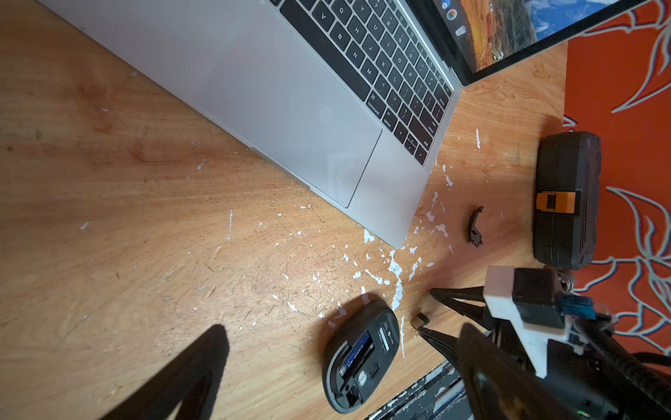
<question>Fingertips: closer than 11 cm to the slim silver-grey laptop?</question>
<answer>no</answer>
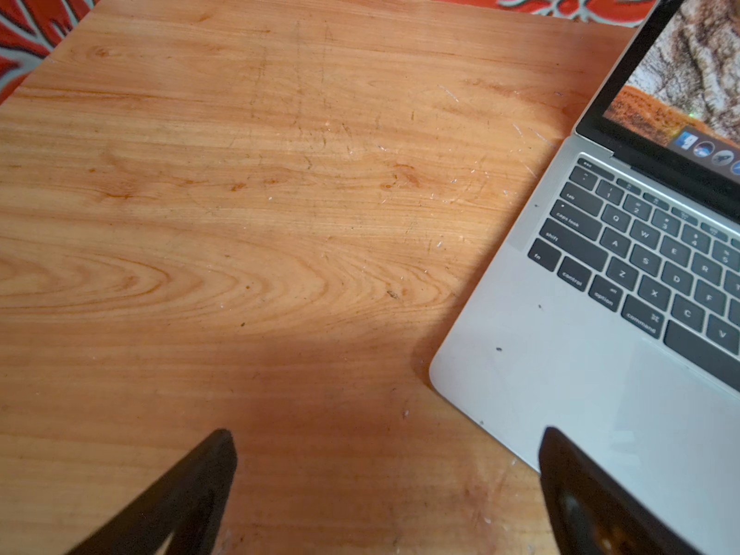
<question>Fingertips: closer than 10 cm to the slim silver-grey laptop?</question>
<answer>no</answer>
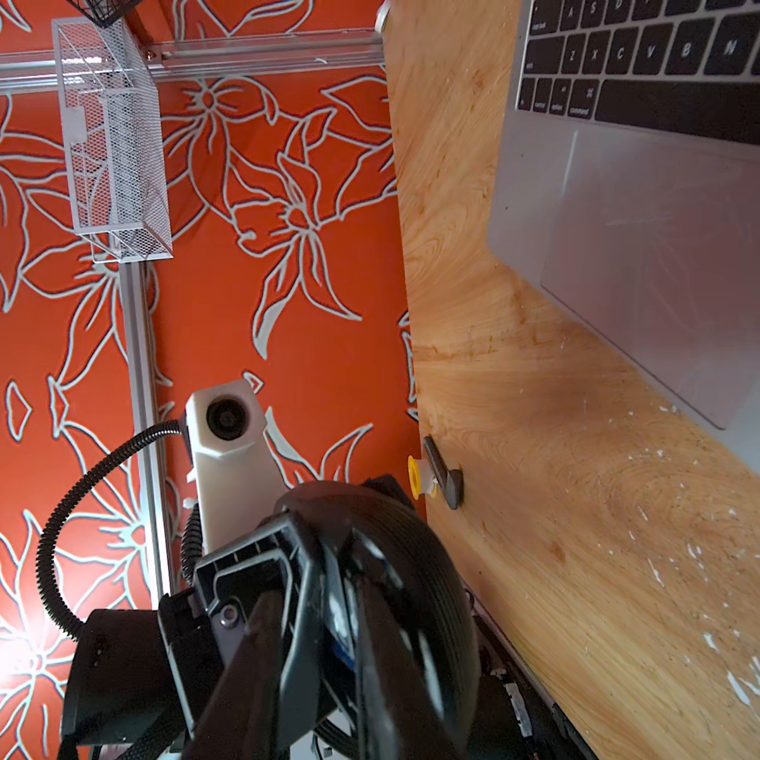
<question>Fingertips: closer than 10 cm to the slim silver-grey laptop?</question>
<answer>no</answer>
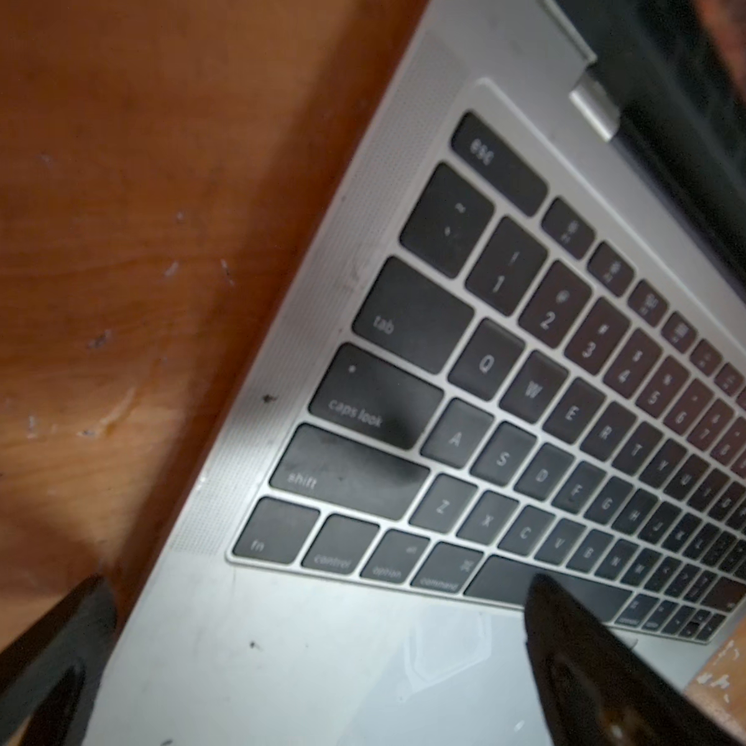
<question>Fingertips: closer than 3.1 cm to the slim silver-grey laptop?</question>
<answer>no</answer>
